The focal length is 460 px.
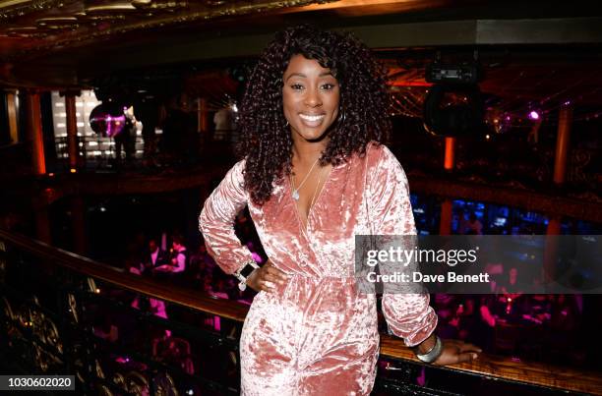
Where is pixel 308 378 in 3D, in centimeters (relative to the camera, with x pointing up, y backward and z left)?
(-52, -133, -2)

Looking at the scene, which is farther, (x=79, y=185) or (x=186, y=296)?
(x=79, y=185)

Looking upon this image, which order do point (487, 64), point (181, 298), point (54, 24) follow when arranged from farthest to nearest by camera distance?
point (487, 64)
point (54, 24)
point (181, 298)

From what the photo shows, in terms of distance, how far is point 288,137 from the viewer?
1527 millimetres

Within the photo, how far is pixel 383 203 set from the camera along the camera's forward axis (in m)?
1.27

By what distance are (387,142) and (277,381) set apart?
783 mm

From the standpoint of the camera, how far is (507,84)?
750cm

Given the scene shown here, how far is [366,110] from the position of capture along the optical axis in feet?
4.65

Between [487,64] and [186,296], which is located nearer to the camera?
[186,296]

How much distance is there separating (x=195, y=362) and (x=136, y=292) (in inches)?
149

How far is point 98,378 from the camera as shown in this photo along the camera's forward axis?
253cm

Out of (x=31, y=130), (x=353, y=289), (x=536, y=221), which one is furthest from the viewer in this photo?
(x=536, y=221)

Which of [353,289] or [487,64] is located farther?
[487,64]

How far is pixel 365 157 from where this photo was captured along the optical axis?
1339 millimetres

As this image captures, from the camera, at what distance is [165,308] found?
6.73 metres

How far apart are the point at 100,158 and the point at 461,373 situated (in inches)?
602

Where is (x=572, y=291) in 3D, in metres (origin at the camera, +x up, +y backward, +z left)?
(-2.17, -10.72, -6.31)

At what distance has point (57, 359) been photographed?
313cm

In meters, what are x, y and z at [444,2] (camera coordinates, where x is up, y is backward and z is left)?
(1.18, -2.79, -0.86)

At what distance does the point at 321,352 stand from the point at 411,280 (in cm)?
33

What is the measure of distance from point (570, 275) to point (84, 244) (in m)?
13.9

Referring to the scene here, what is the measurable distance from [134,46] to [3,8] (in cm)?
406

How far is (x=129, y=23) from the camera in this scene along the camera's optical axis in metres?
2.56
